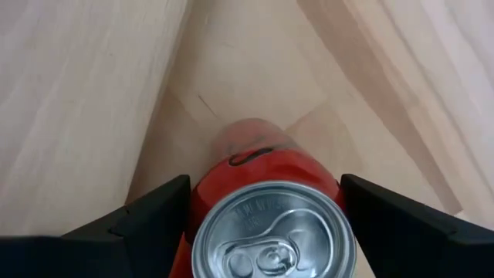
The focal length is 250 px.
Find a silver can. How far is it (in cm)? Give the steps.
Pixel: (275, 231)
Endpoints: (199, 229), (350, 229)
Size in pixels = 350 − 199 = 151 px
Actual size ≈ 4.9 cm
Depth = focal length × actual size ÷ size in pixels = 250 × 4.9 ÷ 151 = 8.1 cm
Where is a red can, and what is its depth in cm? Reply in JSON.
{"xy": [259, 155], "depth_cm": 9.2}
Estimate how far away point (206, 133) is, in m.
0.19
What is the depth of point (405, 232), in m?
0.07
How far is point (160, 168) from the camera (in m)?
0.20
